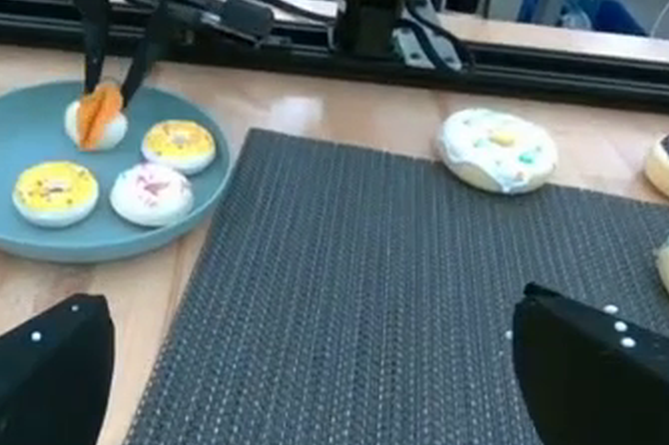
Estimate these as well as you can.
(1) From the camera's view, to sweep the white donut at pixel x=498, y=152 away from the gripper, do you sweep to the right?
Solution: Yes.
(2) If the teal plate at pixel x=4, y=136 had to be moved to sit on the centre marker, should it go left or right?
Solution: Right.
